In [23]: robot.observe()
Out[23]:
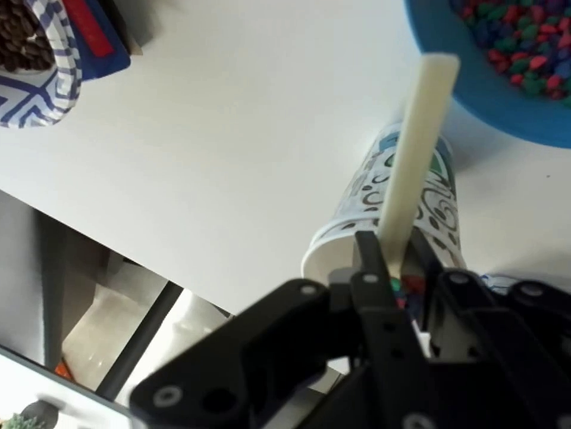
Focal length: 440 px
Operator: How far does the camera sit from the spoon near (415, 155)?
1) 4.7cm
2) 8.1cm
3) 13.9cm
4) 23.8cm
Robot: 3) 13.9cm
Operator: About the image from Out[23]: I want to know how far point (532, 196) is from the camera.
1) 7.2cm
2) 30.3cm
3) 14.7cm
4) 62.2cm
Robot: 2) 30.3cm
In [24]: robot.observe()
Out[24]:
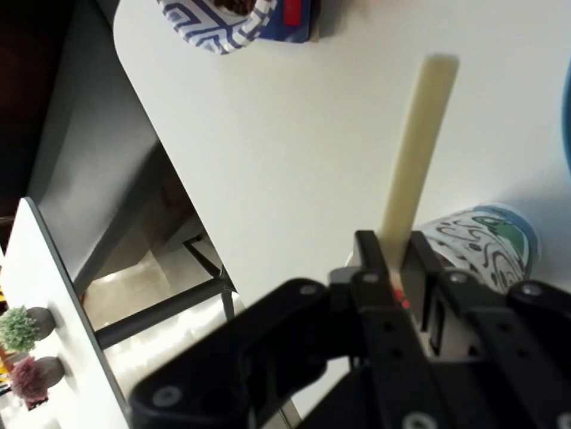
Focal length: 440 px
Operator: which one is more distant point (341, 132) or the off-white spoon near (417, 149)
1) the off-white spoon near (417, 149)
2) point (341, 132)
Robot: 2) point (341, 132)
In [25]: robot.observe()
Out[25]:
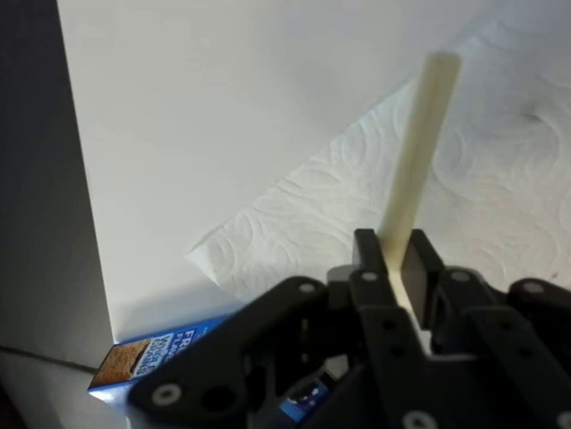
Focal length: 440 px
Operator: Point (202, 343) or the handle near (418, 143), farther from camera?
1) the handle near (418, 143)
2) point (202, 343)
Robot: 1) the handle near (418, 143)
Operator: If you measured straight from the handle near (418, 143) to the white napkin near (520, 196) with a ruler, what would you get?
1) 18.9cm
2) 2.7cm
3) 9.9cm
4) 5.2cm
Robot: 4) 5.2cm
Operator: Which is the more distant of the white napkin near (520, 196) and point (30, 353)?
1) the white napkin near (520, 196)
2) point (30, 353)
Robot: 2) point (30, 353)
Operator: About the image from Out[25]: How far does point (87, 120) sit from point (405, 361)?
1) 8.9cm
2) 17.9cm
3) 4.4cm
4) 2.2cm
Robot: 2) 17.9cm
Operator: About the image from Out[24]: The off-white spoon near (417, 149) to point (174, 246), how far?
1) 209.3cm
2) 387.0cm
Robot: 1) 209.3cm
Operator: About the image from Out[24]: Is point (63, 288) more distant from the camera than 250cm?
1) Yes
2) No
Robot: 2) No
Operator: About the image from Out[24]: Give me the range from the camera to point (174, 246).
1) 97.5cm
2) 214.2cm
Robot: 2) 214.2cm
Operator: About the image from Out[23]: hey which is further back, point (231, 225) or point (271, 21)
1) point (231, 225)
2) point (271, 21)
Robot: 1) point (231, 225)
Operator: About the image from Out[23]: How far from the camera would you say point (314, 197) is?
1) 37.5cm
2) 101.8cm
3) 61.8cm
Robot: 1) 37.5cm
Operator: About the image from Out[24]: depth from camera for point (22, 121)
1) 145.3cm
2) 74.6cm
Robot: 1) 145.3cm
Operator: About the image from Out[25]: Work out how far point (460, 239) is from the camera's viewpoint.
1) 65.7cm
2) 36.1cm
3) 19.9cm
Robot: 3) 19.9cm
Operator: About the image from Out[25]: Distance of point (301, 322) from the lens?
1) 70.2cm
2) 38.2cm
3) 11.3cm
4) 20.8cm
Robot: 3) 11.3cm
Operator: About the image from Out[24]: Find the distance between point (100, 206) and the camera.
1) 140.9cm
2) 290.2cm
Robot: 1) 140.9cm
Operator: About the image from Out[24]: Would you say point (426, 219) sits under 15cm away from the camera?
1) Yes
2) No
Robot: 2) No
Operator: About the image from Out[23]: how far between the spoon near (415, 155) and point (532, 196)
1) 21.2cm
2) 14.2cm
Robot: 1) 21.2cm
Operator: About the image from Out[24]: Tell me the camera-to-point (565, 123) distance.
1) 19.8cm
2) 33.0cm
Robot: 1) 19.8cm
